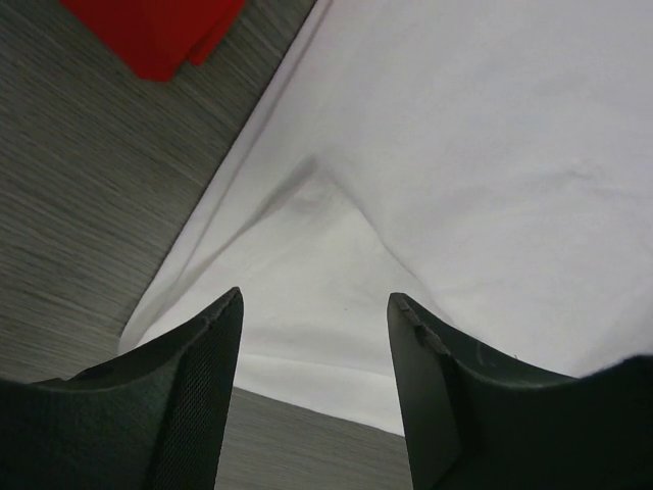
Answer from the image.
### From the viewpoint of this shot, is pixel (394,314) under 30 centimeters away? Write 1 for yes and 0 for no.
1

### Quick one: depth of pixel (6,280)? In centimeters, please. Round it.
17 centimeters

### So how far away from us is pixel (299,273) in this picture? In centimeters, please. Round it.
23 centimeters

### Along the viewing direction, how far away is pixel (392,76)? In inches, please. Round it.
8 inches

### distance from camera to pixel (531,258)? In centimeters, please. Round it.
30 centimeters

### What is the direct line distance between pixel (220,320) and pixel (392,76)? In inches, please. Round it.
6 inches

